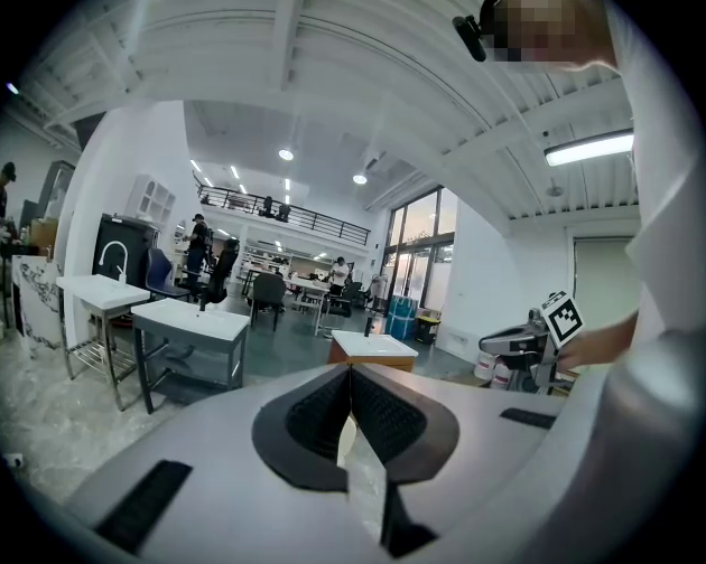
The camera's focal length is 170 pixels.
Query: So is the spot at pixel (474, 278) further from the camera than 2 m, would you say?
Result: yep
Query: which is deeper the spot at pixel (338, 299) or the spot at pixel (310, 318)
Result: the spot at pixel (310, 318)
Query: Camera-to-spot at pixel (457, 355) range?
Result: approx. 2.83 m
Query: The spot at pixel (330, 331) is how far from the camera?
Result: approx. 2.87 m
